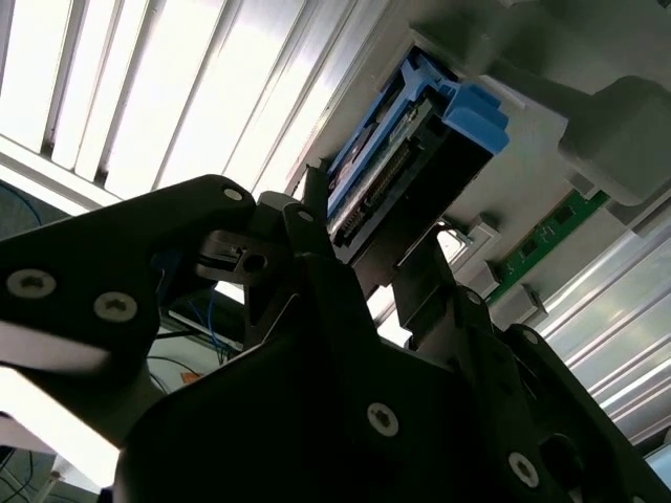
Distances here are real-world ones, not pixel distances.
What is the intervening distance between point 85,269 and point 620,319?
36.6 centimetres

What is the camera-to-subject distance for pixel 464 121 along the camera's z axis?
10.0 cm

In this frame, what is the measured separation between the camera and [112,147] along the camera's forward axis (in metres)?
0.287

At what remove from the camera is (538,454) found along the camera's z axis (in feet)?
0.233

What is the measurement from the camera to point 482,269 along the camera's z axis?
0.296m

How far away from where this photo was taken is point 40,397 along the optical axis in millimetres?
62

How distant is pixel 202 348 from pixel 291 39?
1.211 metres

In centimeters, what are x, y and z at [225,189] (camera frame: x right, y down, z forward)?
(-2.8, -1.6, 10.8)

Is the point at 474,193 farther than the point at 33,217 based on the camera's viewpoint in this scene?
No

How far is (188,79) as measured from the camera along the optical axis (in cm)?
25.9

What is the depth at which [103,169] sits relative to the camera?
297mm

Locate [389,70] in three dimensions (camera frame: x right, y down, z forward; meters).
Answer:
(0.031, -0.102, 0.236)

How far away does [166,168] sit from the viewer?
29.2 cm

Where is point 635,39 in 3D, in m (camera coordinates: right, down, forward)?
(0.163, -0.114, 0.223)

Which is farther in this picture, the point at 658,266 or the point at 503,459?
the point at 658,266

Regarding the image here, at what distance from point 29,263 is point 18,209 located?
153.1 centimetres

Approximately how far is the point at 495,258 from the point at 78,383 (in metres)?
0.279

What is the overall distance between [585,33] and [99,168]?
0.320 metres

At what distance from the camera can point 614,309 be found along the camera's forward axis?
1.030 feet

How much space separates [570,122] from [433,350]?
0.085 metres

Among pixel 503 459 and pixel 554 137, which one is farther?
pixel 554 137

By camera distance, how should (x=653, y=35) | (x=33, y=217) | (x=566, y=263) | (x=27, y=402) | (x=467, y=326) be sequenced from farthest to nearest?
1. (x=33, y=217)
2. (x=566, y=263)
3. (x=653, y=35)
4. (x=467, y=326)
5. (x=27, y=402)

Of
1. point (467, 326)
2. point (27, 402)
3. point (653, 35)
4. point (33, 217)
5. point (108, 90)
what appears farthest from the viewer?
point (33, 217)
